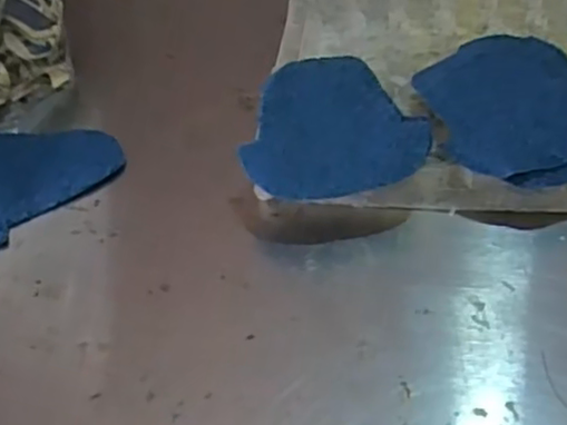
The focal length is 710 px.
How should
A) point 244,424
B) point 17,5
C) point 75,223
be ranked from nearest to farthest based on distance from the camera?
1. point 244,424
2. point 75,223
3. point 17,5

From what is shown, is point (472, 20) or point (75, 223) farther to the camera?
point (472, 20)

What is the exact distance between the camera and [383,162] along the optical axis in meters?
0.471

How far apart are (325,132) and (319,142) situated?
0.012 m

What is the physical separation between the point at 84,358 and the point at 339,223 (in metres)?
0.192

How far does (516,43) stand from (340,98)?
16.6 cm

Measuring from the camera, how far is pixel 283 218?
503 millimetres

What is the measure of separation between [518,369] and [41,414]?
10.56 inches

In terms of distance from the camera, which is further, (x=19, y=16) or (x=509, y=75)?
(x=19, y=16)

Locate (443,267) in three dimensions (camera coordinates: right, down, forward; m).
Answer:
(0.103, 0.035, 0.451)

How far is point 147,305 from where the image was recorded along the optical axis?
0.453 meters

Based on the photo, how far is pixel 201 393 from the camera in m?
0.404

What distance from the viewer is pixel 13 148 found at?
1.878 feet

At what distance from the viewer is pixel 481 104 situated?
51.0cm

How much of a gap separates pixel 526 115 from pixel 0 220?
1.270 ft

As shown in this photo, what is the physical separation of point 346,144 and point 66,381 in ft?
0.770

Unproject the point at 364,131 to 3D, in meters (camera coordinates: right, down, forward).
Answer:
(0.057, -0.057, 0.496)

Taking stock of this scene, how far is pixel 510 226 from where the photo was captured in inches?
18.91

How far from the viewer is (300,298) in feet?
1.452

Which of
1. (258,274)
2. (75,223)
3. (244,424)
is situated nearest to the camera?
(244,424)

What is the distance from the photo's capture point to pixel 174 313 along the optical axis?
1.465 ft

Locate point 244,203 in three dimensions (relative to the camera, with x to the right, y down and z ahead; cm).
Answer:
(-2.9, -0.7, 52.3)

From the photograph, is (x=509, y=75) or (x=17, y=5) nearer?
(x=509, y=75)
